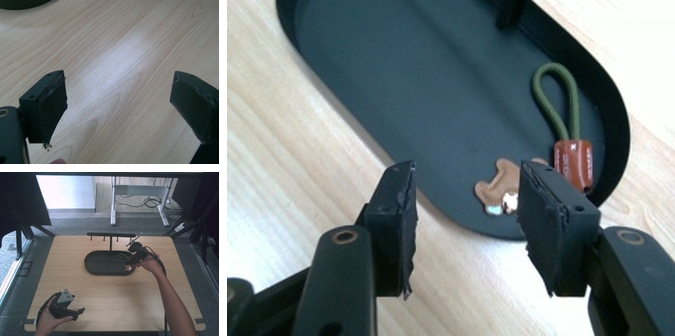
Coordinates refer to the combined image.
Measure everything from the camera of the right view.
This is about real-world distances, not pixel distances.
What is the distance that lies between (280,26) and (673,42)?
0.315 meters

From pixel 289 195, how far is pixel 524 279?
0.181m

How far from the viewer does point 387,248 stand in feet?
0.242

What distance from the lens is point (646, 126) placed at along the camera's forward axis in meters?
0.239

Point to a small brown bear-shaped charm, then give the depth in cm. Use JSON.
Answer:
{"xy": [501, 185], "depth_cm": 22.3}

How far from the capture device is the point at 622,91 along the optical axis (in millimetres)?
244

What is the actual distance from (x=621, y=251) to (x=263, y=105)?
259 mm

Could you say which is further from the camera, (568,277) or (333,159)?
(333,159)

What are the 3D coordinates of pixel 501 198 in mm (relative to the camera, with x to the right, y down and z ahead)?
(36, 22, 221)

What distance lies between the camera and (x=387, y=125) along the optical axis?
9.20 inches

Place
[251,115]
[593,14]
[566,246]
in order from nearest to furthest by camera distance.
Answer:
[566,246] → [251,115] → [593,14]

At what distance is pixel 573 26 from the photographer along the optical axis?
25.4 cm

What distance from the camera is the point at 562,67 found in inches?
9.24

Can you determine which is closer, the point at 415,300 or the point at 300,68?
the point at 415,300

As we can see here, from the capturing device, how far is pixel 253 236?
0.215 metres

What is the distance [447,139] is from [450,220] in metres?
0.061

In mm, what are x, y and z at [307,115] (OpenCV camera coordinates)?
(-112, -41, 234)

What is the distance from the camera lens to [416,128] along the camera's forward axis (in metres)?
0.234

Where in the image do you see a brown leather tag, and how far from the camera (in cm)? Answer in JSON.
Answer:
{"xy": [574, 163], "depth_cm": 21.4}
